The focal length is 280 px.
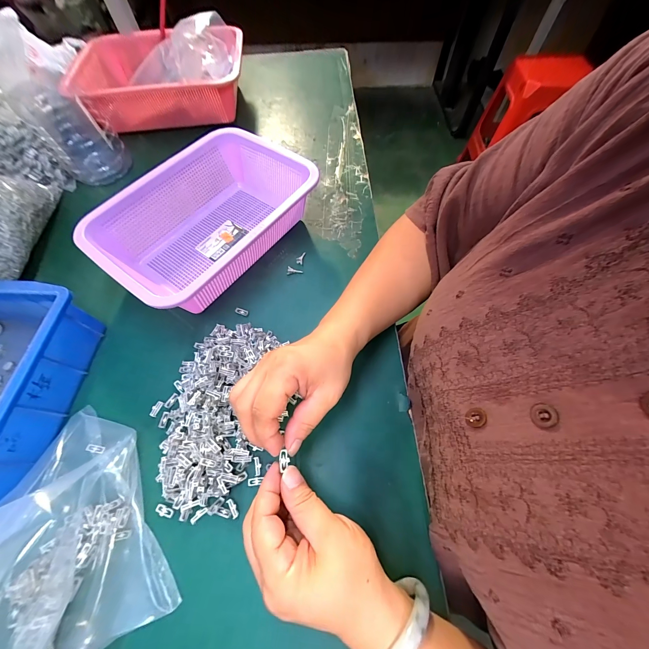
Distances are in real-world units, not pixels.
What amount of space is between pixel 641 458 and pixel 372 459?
0.622 ft

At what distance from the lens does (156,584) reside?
0.233 m

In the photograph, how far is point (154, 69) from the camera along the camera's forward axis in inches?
19.63

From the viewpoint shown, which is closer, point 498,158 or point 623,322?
point 623,322

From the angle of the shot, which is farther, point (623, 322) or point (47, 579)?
point (47, 579)

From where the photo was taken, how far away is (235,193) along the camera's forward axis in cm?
44.9

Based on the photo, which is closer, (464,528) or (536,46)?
(464,528)

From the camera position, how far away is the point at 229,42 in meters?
0.478

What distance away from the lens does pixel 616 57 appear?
0.539 feet

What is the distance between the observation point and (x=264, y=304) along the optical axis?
0.358 metres

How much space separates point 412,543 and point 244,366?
0.743 ft

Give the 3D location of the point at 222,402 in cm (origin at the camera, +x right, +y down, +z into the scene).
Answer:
(-10.4, 8.0, 28.6)

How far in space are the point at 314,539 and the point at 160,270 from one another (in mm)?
371

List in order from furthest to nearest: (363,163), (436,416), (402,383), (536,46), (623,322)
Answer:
(536,46) → (363,163) → (402,383) → (436,416) → (623,322)

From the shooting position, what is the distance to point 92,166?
465 mm

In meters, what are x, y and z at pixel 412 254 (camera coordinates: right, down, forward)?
(0.094, -0.074, 0.298)

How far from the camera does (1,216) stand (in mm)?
351

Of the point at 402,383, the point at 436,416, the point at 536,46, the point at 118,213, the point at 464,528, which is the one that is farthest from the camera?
the point at 536,46

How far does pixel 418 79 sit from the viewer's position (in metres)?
2.081

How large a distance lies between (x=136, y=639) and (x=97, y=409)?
0.201 metres

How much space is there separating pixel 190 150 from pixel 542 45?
2200 mm

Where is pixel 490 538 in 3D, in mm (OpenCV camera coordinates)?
(95, 122, 160)

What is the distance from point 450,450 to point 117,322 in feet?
1.295
